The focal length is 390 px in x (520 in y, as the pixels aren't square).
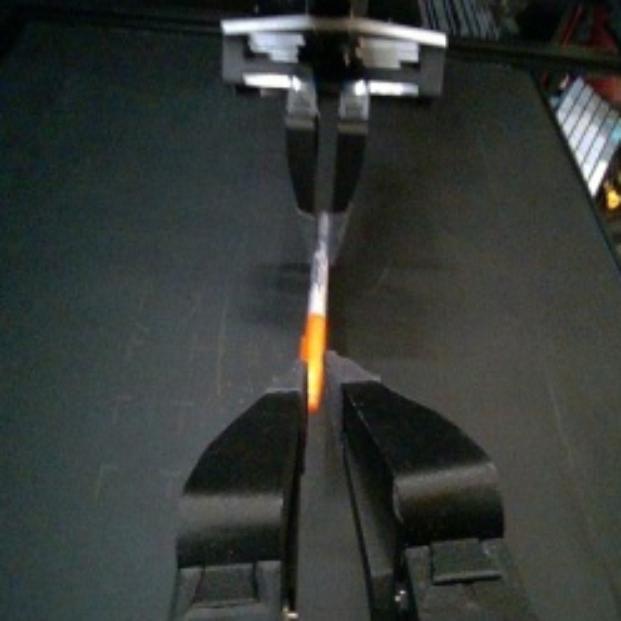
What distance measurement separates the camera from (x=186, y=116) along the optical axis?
416 mm

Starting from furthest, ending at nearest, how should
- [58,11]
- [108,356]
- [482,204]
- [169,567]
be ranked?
1. [58,11]
2. [482,204]
3. [108,356]
4. [169,567]

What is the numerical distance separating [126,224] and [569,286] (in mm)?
410

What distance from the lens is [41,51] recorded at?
445 millimetres

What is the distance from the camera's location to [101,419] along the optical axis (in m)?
0.282

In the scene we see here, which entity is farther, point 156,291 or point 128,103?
point 128,103

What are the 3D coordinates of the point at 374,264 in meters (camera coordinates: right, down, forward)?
(0.058, -0.032, 0.358)

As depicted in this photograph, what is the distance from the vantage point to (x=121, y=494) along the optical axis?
263mm

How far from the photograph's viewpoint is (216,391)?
0.297 metres

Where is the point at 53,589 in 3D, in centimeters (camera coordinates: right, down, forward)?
(-15.9, 13.0, 23.9)

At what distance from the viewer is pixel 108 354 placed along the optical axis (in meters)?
0.302

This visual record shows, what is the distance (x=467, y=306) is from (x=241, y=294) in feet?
0.646

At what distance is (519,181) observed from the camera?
0.414m

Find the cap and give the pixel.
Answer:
(314,354)

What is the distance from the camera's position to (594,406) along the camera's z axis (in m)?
0.316

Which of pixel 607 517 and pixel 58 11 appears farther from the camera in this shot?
pixel 58 11

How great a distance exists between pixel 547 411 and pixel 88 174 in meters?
0.439
